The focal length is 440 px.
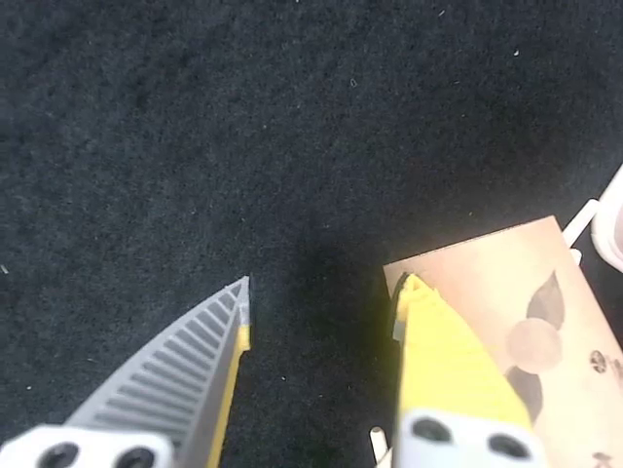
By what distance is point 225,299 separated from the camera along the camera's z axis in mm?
120

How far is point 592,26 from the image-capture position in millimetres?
155

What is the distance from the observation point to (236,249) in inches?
6.00

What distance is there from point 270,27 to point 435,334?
106 millimetres

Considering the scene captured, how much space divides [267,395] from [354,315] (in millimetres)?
44

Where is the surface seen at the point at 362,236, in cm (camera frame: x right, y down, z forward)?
(2.2, 0.3, 15.7)

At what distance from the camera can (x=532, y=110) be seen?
0.156 m

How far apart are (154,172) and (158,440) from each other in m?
0.093

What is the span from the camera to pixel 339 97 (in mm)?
148

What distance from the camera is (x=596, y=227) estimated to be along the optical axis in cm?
16.5

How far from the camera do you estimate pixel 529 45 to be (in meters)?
0.153

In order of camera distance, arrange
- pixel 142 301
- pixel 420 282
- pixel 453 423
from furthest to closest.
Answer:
pixel 142 301
pixel 420 282
pixel 453 423

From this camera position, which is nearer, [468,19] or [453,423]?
[453,423]

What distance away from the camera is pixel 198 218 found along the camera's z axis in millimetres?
149

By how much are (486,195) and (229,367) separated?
0.109 metres

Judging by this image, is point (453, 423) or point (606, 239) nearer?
point (453, 423)

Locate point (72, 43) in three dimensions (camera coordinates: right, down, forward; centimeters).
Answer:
(-7.0, -5.7, 13.7)

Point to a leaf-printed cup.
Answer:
(526, 312)
